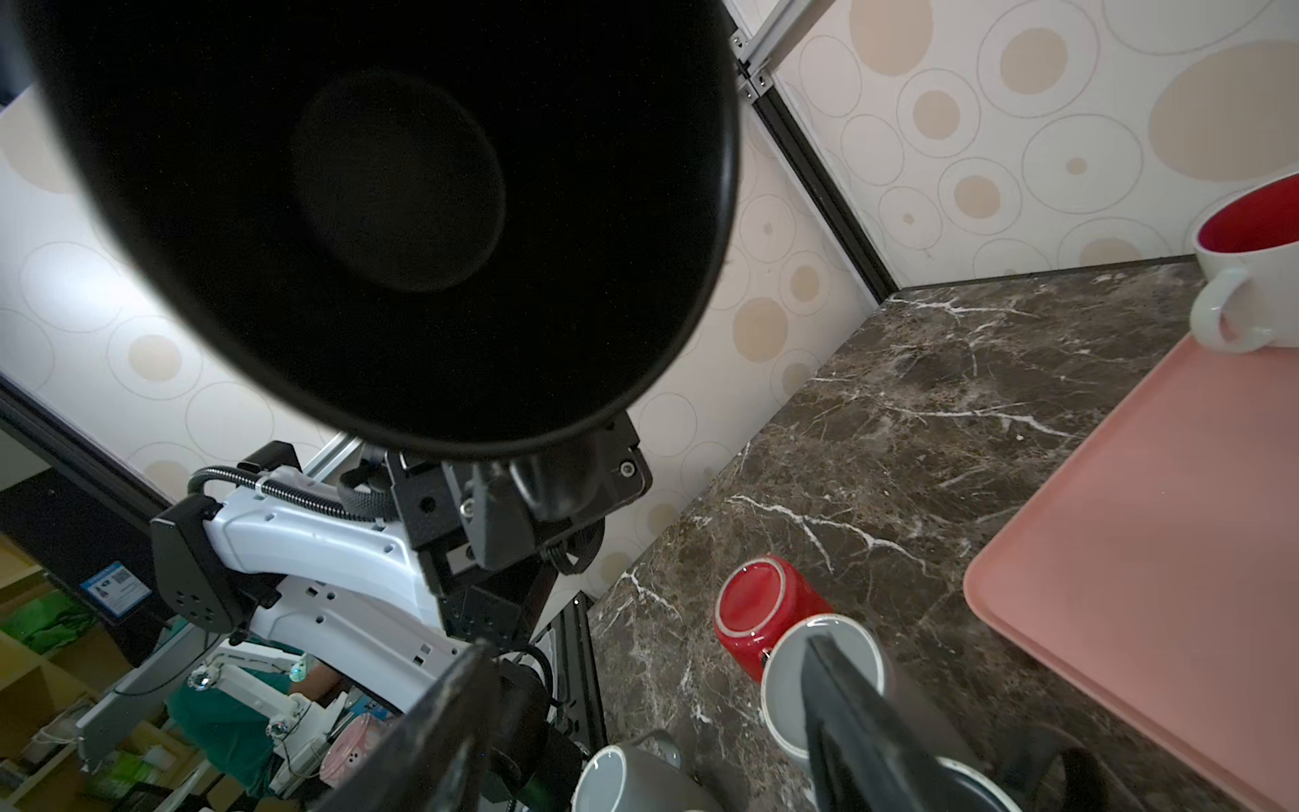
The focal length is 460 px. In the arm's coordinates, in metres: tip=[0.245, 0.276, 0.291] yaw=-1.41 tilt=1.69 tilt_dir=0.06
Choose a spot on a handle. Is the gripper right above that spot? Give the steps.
Handle: at (656, 734)
Going straight down, the gripper lands at: (644, 661)
Gap right in the picture ≈ -0.184 m, ignoring height (the point only appears right of the landing spot because of the viewpoint)
Gap up in the picture ≈ 0.223 m, ignoring height (the point only appears below the landing spot because of the viewpoint)
Picture right, in the arm's axes = (cos(yaw), sin(yaw)) = (cos(-1.41), sin(-1.41)) = (0.160, -0.987)
Picture up, in the arm's axes = (-sin(yaw), cos(yaw)) = (0.987, 0.160)
Move = gap right × picture right + gap up × picture up = -0.184 × (0.160, -0.987) + 0.223 × (0.987, 0.160) = (0.191, 0.217) m
Goal = tip + move = (0.245, 0.276) + (0.191, 0.217) = (0.436, 0.493) m
Length of the move = √(0.191² + 0.217²) = 0.289 m
Lined up (within 0.02 m)? 0.289 ≥ 0.02, so no
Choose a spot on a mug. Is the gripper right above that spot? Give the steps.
Mug: at (629, 779)
Going straight down, the gripper lands at: (644, 661)
Gap right in the picture ≈ -0.163 m
Gap up in the picture ≈ 0.147 m, ignoring height (the point only appears below the landing spot because of the viewpoint)
Picture right, in the arm's axes = (cos(yaw), sin(yaw)) = (cos(-1.41), sin(-1.41)) = (0.160, -0.987)
Picture up, in the arm's axes = (-sin(yaw), cos(yaw)) = (0.987, 0.160)
Move = gap right × picture right + gap up × picture up = -0.163 × (0.160, -0.987) + 0.147 × (0.987, 0.160) = (0.119, 0.184) m
Goal = tip + move = (0.245, 0.276) + (0.119, 0.184) = (0.364, 0.460) m
Length of the move = √(0.119² + 0.184²) = 0.219 m
Lined up (within 0.02 m)? 0.219 ≥ 0.02, so no
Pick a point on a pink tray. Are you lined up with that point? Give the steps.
Pink tray: at (1138, 576)
Going straight down, the gripper lands at: (644, 661)
Gap right in the picture ≈ 0.171 m
Gap up in the picture ≈ 0.156 m
Picture right, in the arm's axes = (cos(yaw), sin(yaw)) = (cos(-1.41), sin(-1.41)) = (0.160, -0.987)
Picture up, in the arm's axes = (-sin(yaw), cos(yaw)) = (0.987, 0.160)
Move = gap right × picture right + gap up × picture up = 0.171 × (0.160, -0.987) + 0.156 × (0.987, 0.160) = (0.181, -0.144) m
Goal = tip + move = (0.245, 0.276) + (0.181, -0.144) = (0.426, 0.132) m
Length of the move = √(0.181² + (-0.144)²) = 0.231 m
Lined up (within 0.02 m)? 0.231 ≥ 0.02, so no
